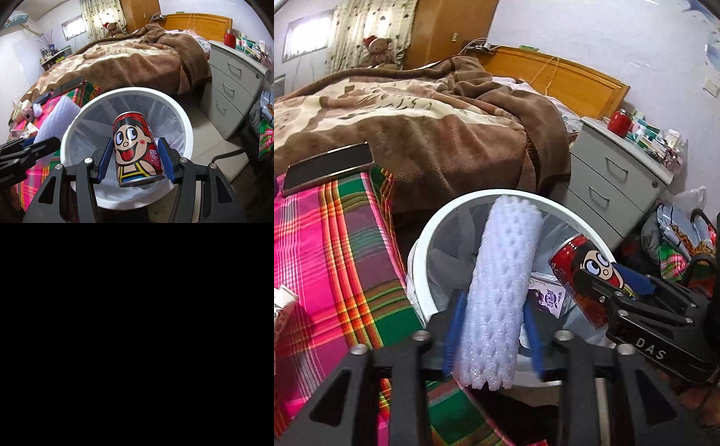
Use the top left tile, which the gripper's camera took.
est. distance the spot at pixel (156, 43) to the red drink can seen at (135, 146) (cm): 82.5
est. distance the spot at pixel (74, 147) to the spot at pixel (139, 139) (cm): 15.6
est. distance the spot at pixel (103, 49) to the spot at pixel (49, 137) (cm): 112.2
est. distance the spot at pixel (115, 31) to the spot at pixel (191, 153) (cm): 255.5
how much farther the spot at pixel (191, 153) is than the red drink can seen at (135, 146) (cm): 2.1
